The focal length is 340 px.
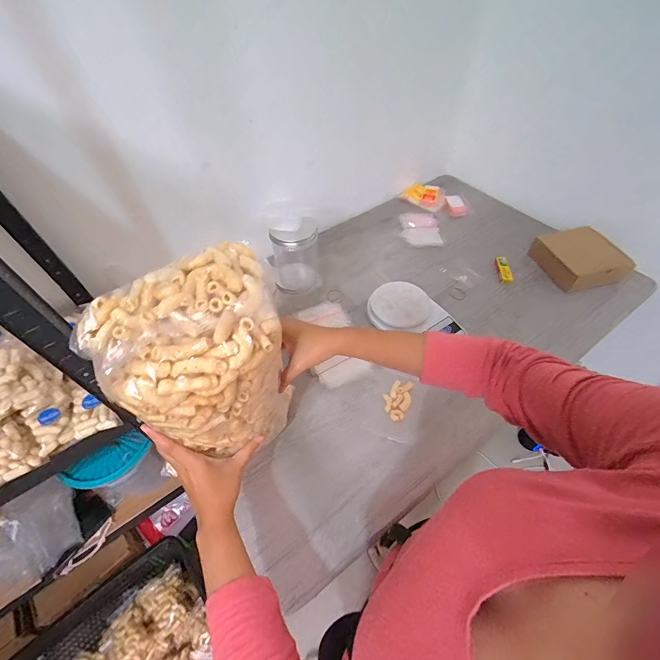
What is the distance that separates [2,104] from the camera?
0.482 m

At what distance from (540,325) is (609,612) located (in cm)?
105.4

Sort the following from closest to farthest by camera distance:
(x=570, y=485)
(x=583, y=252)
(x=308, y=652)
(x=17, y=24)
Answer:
1. (x=570, y=485)
2. (x=17, y=24)
3. (x=583, y=252)
4. (x=308, y=652)

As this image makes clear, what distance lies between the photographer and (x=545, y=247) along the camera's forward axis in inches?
33.84

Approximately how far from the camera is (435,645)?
21.2cm

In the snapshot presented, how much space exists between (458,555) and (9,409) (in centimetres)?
64.2

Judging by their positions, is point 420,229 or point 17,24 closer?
point 17,24

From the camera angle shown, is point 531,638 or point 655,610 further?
point 531,638

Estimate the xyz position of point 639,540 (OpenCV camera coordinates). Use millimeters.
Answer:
(170, 116, 185)

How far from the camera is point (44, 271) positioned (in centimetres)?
64.3

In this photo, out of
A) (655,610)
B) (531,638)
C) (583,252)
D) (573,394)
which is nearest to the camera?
(655,610)

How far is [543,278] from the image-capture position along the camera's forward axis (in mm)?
952

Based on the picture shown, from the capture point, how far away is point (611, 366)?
1092 millimetres

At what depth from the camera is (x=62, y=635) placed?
38.81 inches

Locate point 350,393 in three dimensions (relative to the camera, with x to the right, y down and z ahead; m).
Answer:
(0.042, 0.132, 0.701)

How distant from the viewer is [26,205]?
57.2cm

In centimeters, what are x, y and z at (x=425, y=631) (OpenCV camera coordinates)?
(6.3, 19.8, 22.1)

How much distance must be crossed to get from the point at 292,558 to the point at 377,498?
16.7cm

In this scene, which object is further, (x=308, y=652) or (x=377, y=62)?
(x=308, y=652)

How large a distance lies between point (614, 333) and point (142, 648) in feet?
5.225

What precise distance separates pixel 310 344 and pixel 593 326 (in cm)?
102.0

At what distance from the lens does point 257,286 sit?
1.102 feet

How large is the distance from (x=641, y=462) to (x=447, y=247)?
0.837 metres
